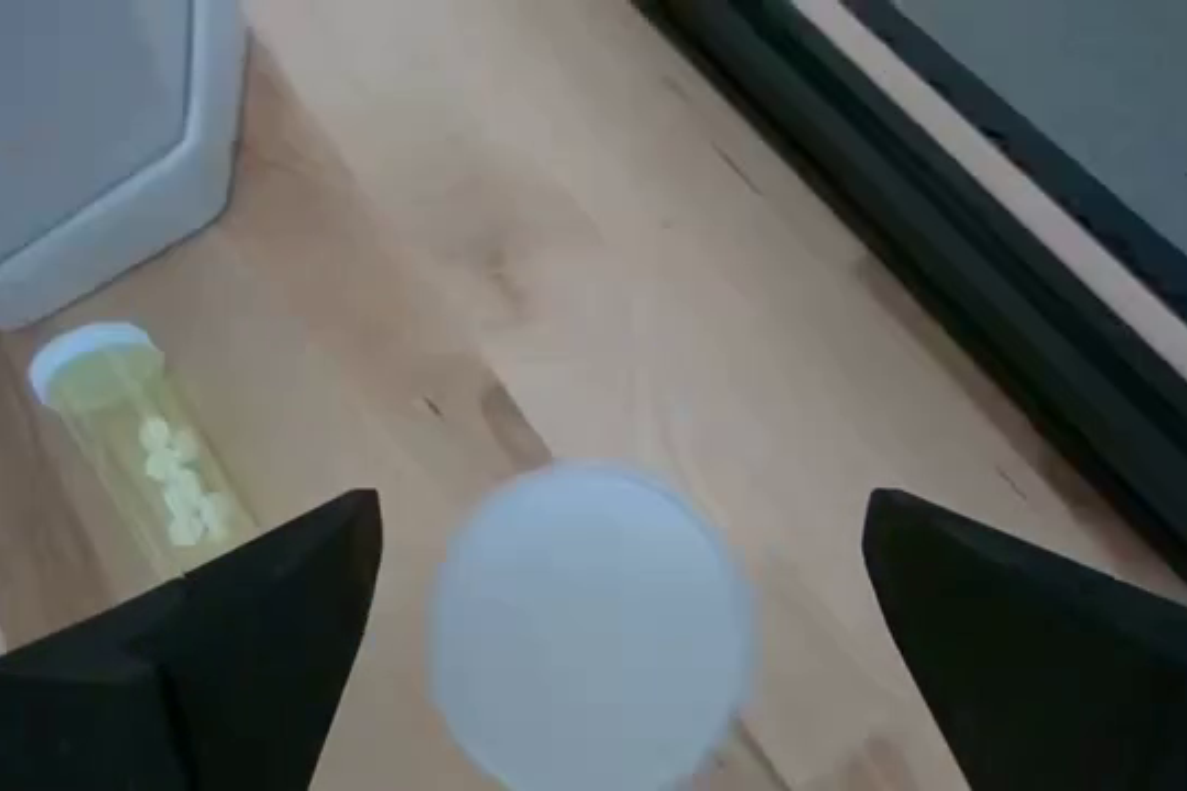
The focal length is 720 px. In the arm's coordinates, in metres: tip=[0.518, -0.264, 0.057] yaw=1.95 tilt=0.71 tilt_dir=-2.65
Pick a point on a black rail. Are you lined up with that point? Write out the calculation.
Black rail: pixel (950, 275)
Spot straight below the gripper: (632, 520)
Gap right in the picture ≈ 0.073 m
Gap up in the picture ≈ 0.061 m
Picture right, in the arm's axes = (cos(yaw), sin(yaw)) = (cos(1.95), sin(1.95)) = (-0.370, 0.929)
Picture up, in the arm's axes = (-sin(yaw), cos(yaw)) = (-0.929, -0.370)
Move = gap right × picture right + gap up × picture up = 0.073 × (-0.370, 0.929) + 0.061 × (-0.929, -0.370) = (-0.084, 0.045) m
Goal = tip + move = (0.518, -0.264) + (-0.084, 0.045) = (0.434, -0.219) m
Length of the move = √((-0.084)² + 0.045²) = 0.095 m
Lined up (within 0.02 m)? 0.095 ≥ 0.02, so no
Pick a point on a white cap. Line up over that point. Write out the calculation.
White cap: pixel (592, 620)
Spot straight below the gripper: (632, 520)
Gap right in the picture ≈ -0.006 m
Gap up in the picture ≈ -0.016 m
Picture right, in the arm's axes = (cos(yaw), sin(yaw)) = (cos(1.95), sin(1.95)) = (-0.370, 0.929)
Picture up, in the arm's axes = (-sin(yaw), cos(yaw)) = (-0.929, -0.370)
Move = gap right × picture right + gap up × picture up = -0.006 × (-0.370, 0.929) + (-0.016) × (-0.929, -0.370) = (0.017, 0.000) m
Goal = tip + move = (0.518, -0.264) + (0.017, 0.000) = (0.535, -0.264) m
Length of the move = √(0.017² + 0.000²) = 0.017 m
Lined up before moving (within 0.02 m)? 0.017 < 0.02, so yes
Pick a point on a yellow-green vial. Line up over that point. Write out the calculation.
Yellow-green vial: pixel (146, 449)
Spot straight below the gripper: (632, 520)
Gap right in the picture ≈ -0.121 m
Gap up in the picture ≈ 0.029 m
Picture right, in the arm's axes = (cos(yaw), sin(yaw)) = (cos(1.95), sin(1.95)) = (-0.370, 0.929)
Picture up, in the arm's axes = (-sin(yaw), cos(yaw)) = (-0.929, -0.370)
Move = gap right × picture right + gap up × picture up = -0.121 × (-0.370, 0.929) + 0.029 × (-0.929, -0.370) = (0.018, -0.123) m
Goal = tip + move = (0.518, -0.264) + (0.018, -0.123) = (0.536, -0.387) m
Length of the move = √(0.018² + (-0.123)²) = 0.124 m
Lined up before moving (within 0.02 m)? 0.124 ≥ 0.02, so no
